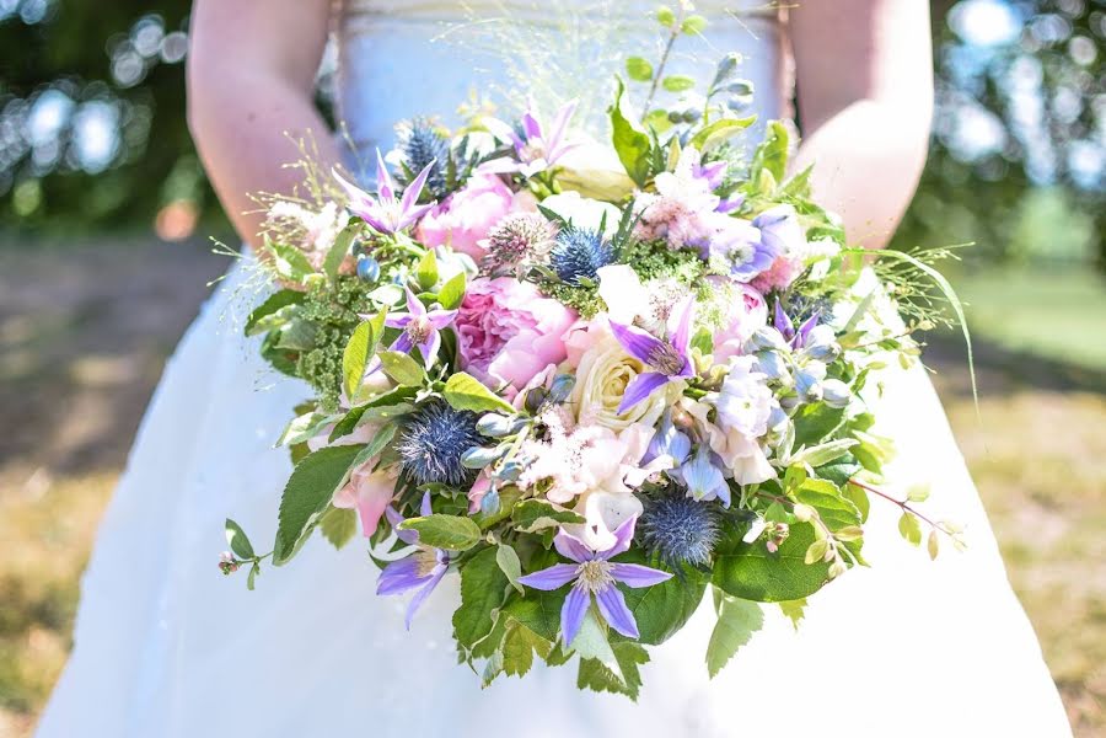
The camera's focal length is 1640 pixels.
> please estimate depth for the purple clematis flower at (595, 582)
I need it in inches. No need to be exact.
35 inches
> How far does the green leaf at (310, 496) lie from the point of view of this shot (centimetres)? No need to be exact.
93 centimetres
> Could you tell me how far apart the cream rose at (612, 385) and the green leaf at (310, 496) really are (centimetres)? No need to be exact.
18 centimetres
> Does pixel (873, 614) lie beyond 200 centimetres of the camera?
no
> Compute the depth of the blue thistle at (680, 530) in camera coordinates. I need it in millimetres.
898 millimetres
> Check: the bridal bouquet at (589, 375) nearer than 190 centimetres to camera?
yes
